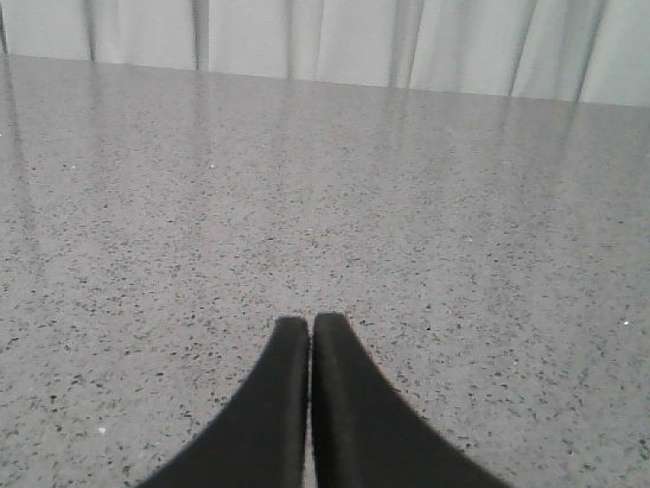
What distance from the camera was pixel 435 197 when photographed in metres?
0.439

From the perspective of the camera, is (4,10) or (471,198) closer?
(471,198)

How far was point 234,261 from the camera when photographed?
1.085 feet

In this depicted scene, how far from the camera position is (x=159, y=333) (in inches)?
10.64

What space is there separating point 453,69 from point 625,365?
51.9 centimetres

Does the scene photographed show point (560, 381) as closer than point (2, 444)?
No

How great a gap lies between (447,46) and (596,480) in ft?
1.927

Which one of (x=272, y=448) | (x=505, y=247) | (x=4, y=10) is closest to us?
(x=272, y=448)

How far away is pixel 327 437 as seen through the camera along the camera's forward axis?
9.4cm

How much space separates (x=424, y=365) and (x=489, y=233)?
6.05 inches

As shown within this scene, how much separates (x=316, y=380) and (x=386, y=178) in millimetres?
370

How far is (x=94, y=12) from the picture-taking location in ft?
2.275

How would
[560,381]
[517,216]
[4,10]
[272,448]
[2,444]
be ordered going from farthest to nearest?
[4,10], [517,216], [560,381], [2,444], [272,448]

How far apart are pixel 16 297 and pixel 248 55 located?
0.504m

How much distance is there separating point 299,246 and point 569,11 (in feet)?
1.737

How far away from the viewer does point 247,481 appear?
2.58 inches

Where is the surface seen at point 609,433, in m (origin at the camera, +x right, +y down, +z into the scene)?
(0.114, 0.076, 0.245)

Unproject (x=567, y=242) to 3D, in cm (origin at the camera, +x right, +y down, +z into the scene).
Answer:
(15.9, -0.1, 39.2)

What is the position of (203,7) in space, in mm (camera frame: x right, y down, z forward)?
(-146, -283, 690)

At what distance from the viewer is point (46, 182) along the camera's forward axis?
0.401 m

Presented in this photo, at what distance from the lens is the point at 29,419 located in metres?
0.221

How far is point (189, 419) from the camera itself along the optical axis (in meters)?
0.229
